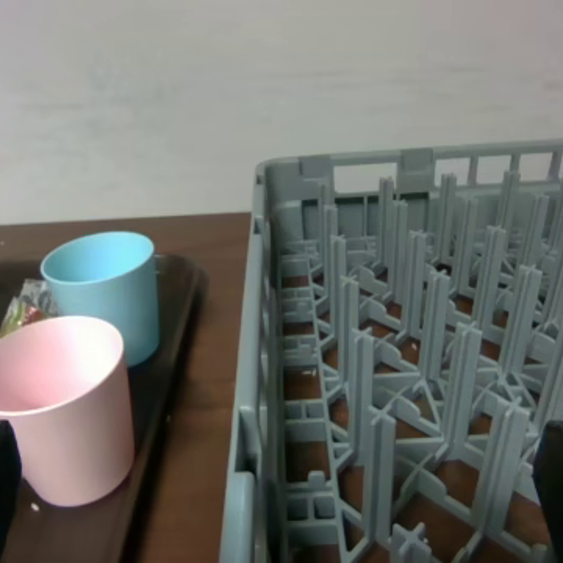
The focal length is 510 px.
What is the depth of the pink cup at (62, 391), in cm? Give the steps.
Real span ≈ 10.0 cm
Endpoints: (17, 330), (124, 476)
Span in the image = sqrt((124 - 17)^2 + (476 - 330)^2) = 181 px
Depth = focal length * real span / span in the image = 510 * 10.0 / 181 = 28.2 cm
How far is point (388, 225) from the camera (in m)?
0.470
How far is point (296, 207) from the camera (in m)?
0.492
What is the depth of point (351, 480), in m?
0.276
